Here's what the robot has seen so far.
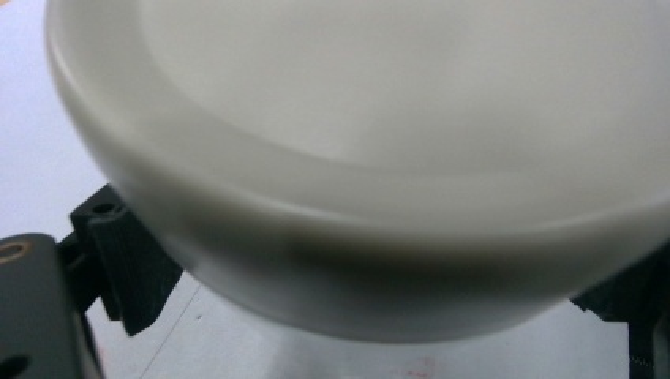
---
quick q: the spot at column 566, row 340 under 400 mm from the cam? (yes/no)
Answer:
yes
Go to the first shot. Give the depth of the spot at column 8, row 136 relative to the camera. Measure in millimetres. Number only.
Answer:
222
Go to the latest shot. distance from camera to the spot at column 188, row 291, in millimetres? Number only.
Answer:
173
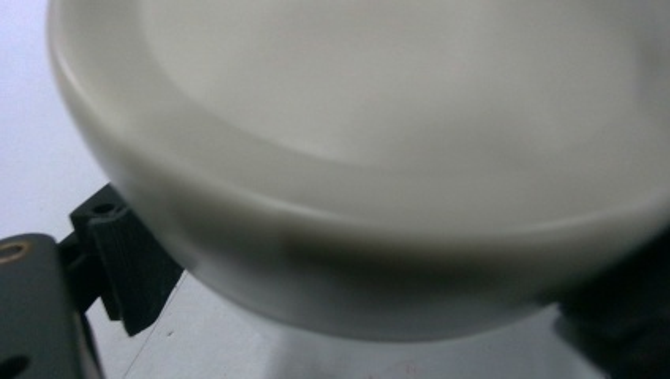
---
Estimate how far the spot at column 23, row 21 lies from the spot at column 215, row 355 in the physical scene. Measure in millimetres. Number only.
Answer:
304
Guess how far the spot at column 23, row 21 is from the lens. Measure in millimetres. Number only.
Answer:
268
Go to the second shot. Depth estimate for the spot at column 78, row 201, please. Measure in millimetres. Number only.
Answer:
191
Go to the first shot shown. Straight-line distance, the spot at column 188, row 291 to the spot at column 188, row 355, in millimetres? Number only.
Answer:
31
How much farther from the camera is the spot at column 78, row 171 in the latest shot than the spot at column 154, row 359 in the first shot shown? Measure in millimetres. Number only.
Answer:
44
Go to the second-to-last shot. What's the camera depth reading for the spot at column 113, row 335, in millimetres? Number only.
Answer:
162
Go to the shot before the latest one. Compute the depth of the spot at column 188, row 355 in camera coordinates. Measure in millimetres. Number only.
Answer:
157
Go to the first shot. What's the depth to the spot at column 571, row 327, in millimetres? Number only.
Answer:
166
